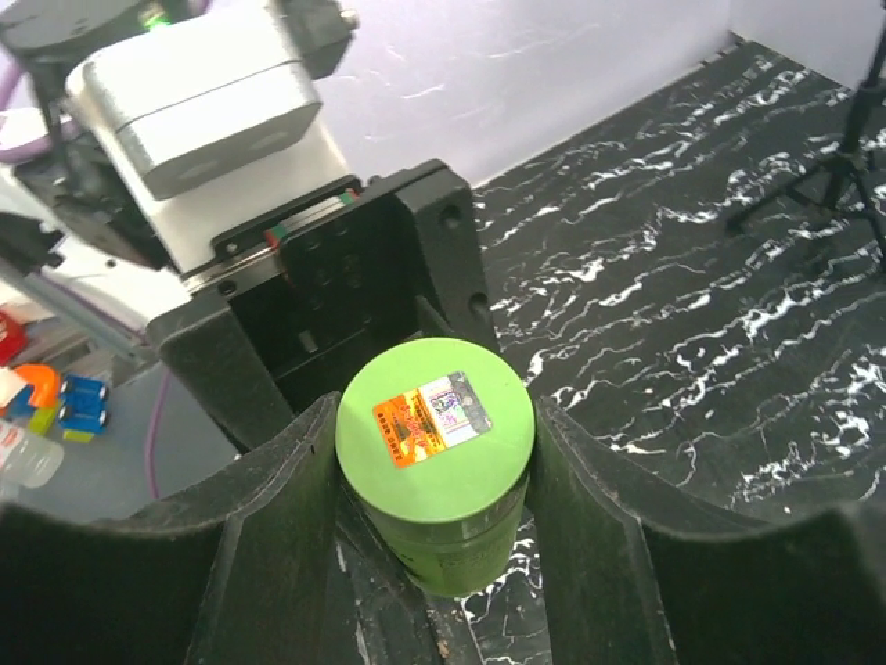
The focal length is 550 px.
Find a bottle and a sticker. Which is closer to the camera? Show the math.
Bottle: at (32, 457), depth ≈ 73.2 cm
Sticker: at (432, 419), depth ≈ 13.2 cm
Compare the depths: 13.2 < 73.2
Answer: sticker
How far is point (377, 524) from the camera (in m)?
0.136
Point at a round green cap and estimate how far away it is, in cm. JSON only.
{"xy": [475, 402], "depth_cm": 13.4}
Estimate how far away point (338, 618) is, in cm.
52.3
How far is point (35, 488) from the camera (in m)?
0.754
